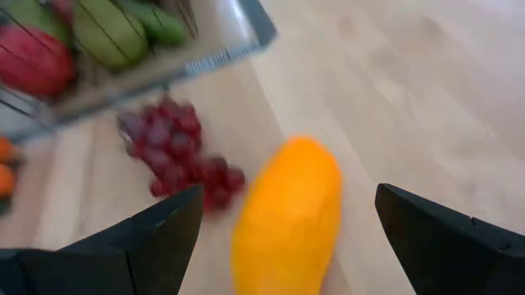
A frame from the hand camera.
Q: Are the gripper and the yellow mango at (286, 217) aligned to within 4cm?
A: yes
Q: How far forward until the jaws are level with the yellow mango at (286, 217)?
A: 1.9cm forward.
